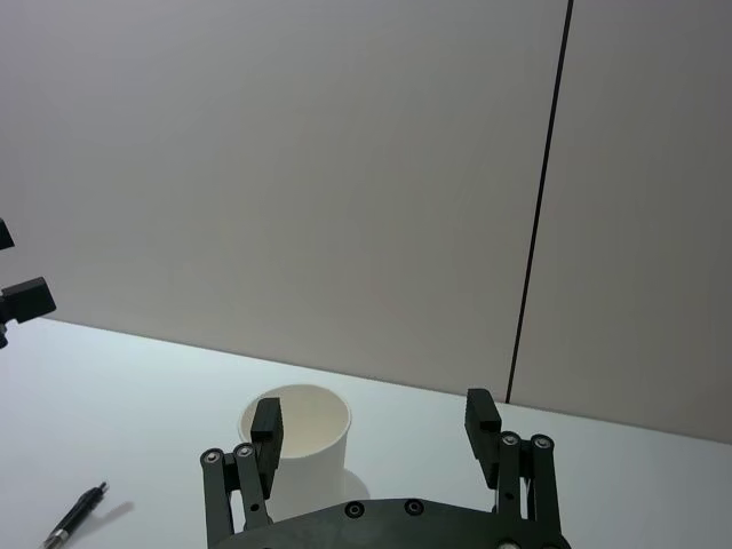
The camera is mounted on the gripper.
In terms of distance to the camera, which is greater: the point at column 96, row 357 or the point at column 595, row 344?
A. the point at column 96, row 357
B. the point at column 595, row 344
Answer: A
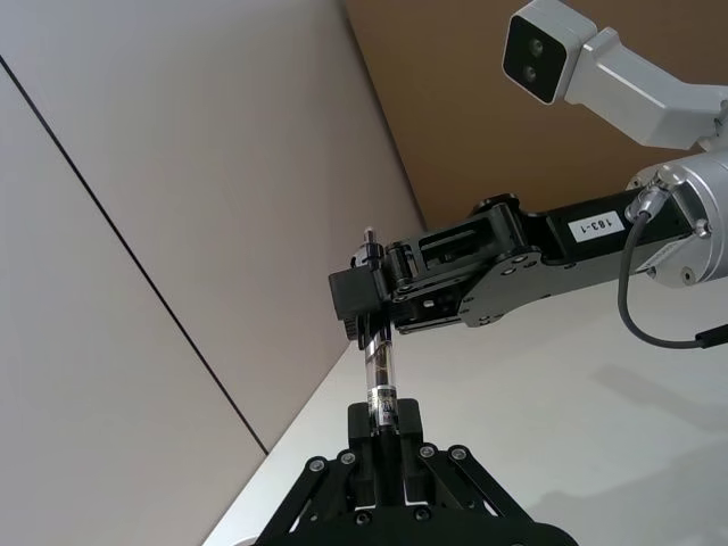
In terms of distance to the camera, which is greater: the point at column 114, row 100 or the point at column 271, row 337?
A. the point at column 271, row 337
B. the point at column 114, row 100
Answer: A
